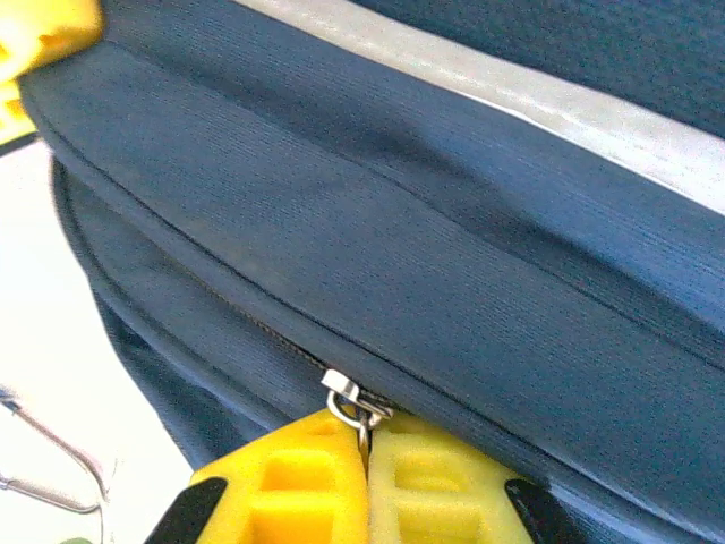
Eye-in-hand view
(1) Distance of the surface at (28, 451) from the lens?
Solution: 30.4cm
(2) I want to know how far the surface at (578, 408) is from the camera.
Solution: 6.6cm
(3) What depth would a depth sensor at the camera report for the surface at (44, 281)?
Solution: 31.8cm
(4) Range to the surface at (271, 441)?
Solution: 7.5cm
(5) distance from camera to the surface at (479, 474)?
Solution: 6.6cm
